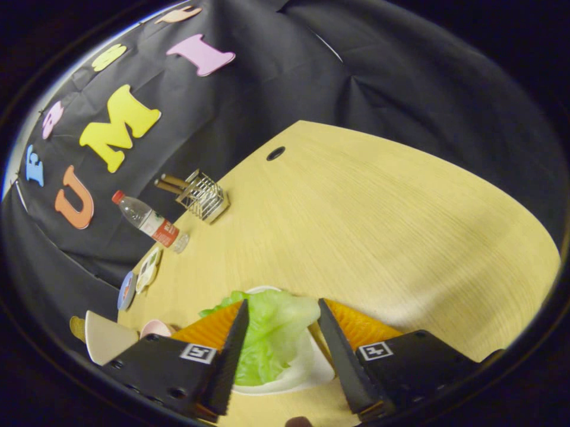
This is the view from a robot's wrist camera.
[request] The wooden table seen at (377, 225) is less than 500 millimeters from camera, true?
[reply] yes
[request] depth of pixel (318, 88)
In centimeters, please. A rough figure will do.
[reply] approx. 62 centimeters
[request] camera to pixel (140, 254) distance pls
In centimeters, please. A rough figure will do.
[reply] approx. 76 centimeters
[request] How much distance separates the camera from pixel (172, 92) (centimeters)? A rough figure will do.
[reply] approx. 47 centimeters
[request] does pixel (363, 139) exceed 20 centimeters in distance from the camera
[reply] yes
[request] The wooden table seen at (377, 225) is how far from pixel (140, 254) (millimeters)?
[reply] approx. 1060 millimeters
